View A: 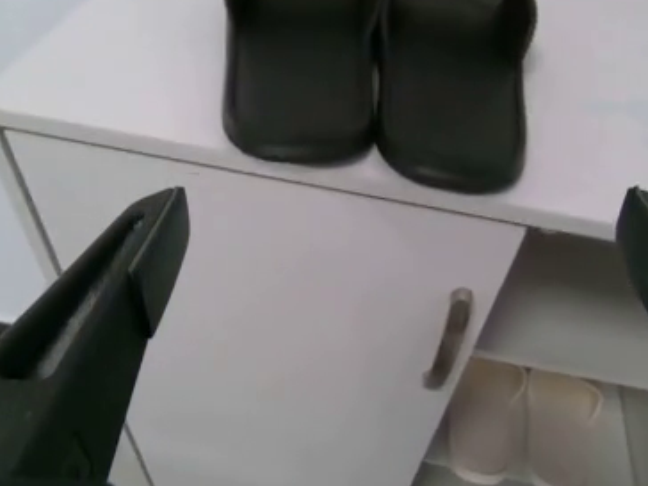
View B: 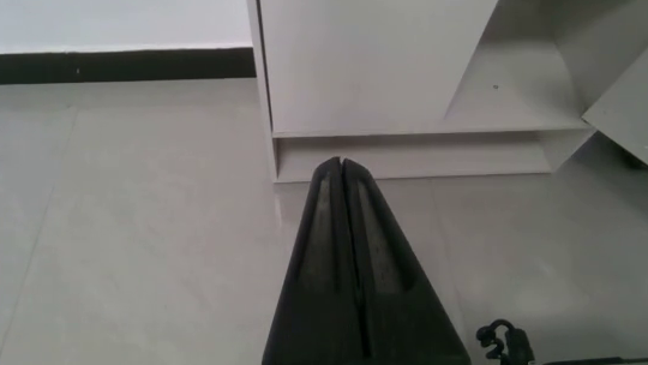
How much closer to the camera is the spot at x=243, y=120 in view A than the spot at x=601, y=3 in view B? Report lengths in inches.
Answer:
11.3 inches
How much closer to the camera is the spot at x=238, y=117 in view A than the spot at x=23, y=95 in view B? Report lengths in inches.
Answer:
17.9 inches
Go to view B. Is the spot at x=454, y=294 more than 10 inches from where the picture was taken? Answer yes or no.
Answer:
yes
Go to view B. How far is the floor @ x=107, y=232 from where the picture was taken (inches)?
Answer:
around 23.7 inches
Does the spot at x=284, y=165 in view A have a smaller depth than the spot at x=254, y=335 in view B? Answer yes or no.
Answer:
yes
